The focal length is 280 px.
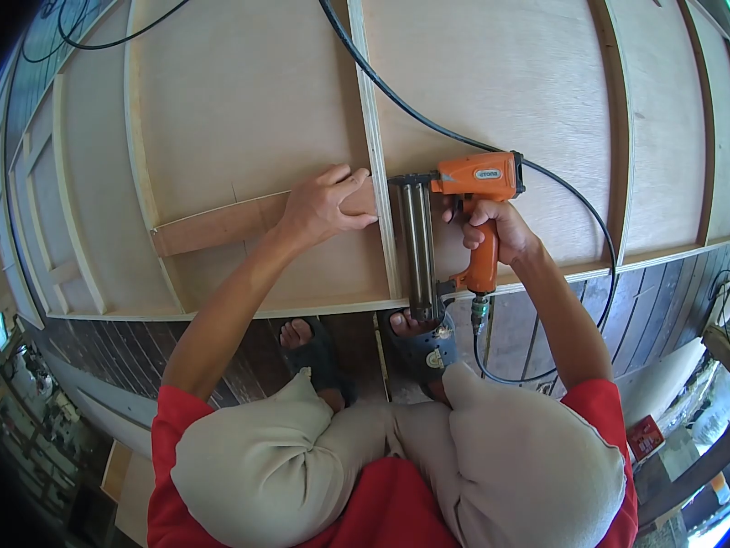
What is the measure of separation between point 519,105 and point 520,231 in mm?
192

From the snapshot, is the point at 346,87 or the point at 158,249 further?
the point at 158,249

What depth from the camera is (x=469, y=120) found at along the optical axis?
13.10 inches

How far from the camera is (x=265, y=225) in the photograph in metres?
0.392

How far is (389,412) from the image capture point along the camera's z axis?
0.400 metres

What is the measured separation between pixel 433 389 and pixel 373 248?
268 millimetres

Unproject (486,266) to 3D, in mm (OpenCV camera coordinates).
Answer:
(167, -9, 360)

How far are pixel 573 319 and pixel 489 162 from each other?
22.3 cm

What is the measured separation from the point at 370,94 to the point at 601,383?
0.457 metres

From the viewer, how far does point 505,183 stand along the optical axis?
0.302 metres

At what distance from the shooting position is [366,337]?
539 millimetres

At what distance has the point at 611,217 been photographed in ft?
1.162

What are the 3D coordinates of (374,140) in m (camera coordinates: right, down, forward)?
(0.010, -0.171, 0.331)

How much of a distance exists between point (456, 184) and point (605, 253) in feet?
1.194

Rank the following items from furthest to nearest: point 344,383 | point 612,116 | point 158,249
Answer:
1. point 344,383
2. point 158,249
3. point 612,116

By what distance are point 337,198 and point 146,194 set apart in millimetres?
392

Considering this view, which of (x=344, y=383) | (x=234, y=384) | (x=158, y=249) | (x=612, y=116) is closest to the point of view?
(x=612, y=116)

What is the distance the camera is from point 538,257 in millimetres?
314

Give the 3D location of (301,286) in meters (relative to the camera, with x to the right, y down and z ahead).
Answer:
(-0.106, 0.021, 0.458)

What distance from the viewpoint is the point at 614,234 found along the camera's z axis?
1.193 ft

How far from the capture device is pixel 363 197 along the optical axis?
1.194 ft

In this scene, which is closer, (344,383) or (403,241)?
(403,241)
